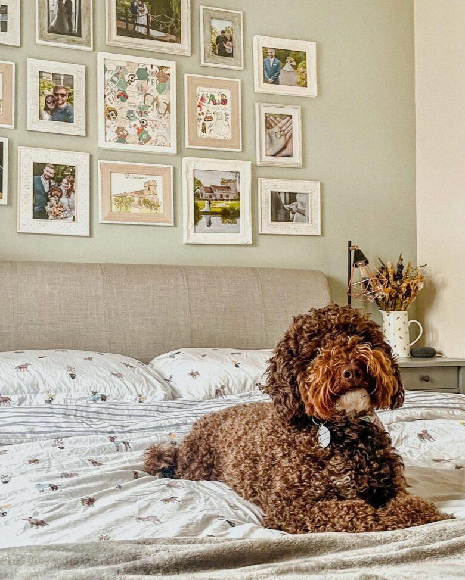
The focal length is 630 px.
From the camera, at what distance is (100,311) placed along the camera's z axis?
9.26ft

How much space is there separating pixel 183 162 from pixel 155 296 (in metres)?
0.75

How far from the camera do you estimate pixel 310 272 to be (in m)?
3.32

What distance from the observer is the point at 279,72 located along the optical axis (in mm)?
3423

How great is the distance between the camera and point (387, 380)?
118 centimetres

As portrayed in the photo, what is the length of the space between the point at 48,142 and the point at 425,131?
210 cm

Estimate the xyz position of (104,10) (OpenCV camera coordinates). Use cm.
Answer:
(-64, -140, 312)

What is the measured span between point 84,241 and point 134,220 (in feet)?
0.87

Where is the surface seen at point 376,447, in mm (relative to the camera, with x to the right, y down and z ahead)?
(279, 305, 1238)

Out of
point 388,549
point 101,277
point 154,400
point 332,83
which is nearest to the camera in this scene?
point 388,549

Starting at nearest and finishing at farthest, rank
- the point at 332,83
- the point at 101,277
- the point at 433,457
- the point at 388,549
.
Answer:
1. the point at 388,549
2. the point at 433,457
3. the point at 101,277
4. the point at 332,83

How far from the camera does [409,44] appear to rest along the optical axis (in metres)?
3.72

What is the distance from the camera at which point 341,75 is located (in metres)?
3.56

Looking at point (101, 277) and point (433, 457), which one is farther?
point (101, 277)

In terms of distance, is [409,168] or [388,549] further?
[409,168]

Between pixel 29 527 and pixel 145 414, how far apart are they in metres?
1.01

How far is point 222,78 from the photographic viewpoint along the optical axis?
3.32m

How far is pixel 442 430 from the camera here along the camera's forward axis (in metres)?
2.06

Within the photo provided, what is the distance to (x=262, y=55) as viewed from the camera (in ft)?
11.1

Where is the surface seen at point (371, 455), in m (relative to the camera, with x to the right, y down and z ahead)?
(0.27, 0.32, 1.23)

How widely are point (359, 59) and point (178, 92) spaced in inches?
43.7

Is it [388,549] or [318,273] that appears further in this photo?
[318,273]

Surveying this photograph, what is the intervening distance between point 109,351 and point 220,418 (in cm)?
136
